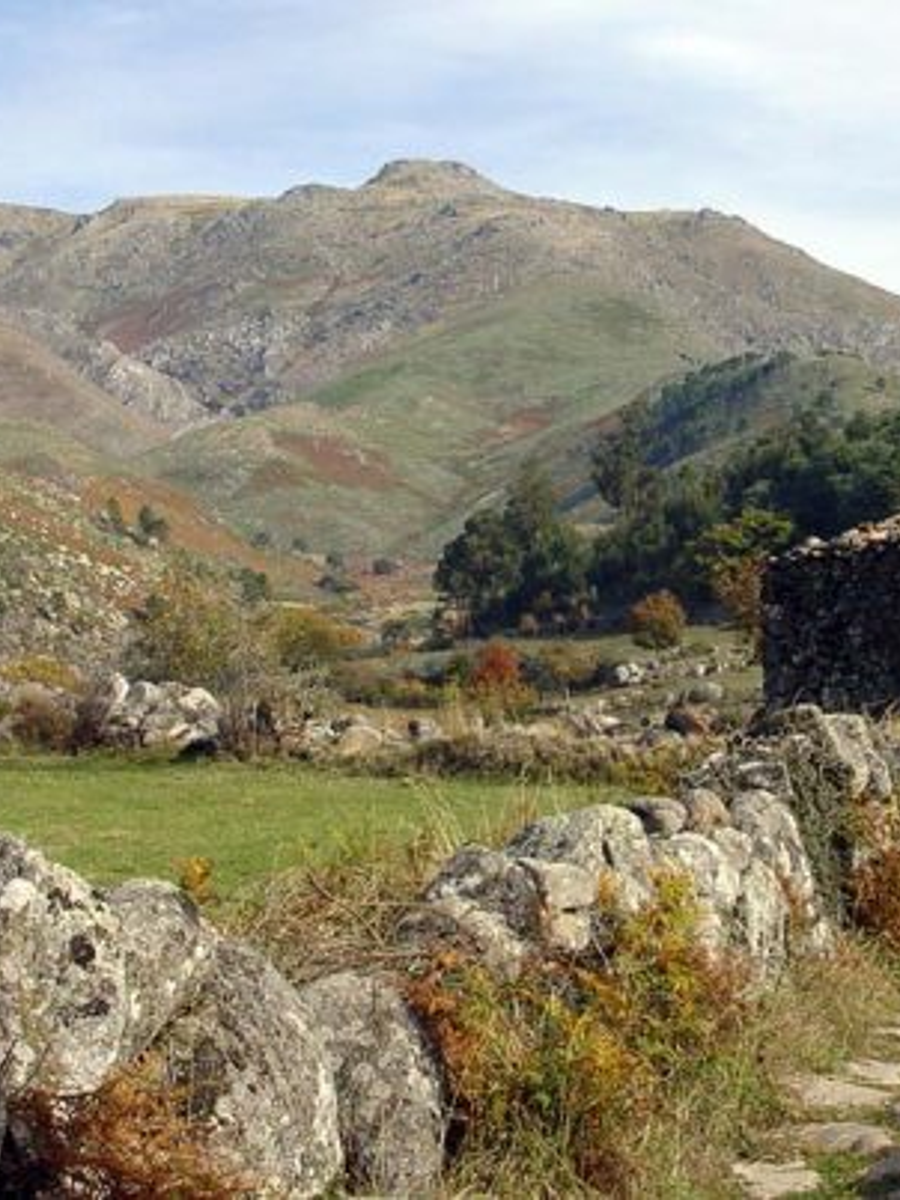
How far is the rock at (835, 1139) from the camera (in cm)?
661.7
